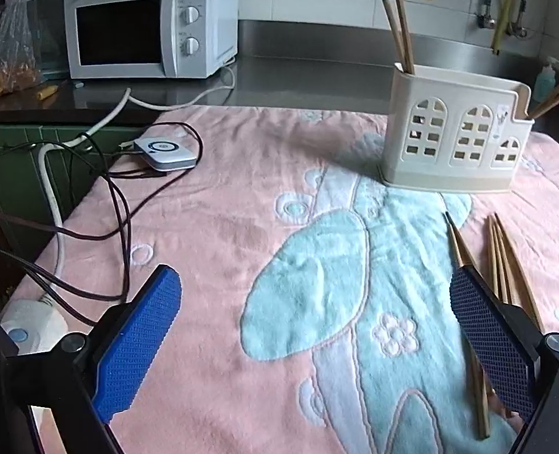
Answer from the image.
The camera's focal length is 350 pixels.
In terms of distance from the camera, does pixel column 392, row 45 exceed pixel column 268, row 146? yep
Pixel column 268, row 146 to pixel column 342, row 256, how far? I need it in cm. Leave out the unit. 23.5
How far is pixel column 342, row 256 from me, looking through this camera? I need it in cm. Leave out the unit. 32.8
Do you think pixel column 74, row 268 or pixel column 258, row 49 is closer to the camera? pixel column 74, row 268
Pixel column 177, row 102 or pixel column 338, row 320, which one's closer? pixel column 338, row 320
what's the real distance pixel column 258, row 49 to pixel column 177, row 102
I need it in cm. Leave out the unit. 50.7
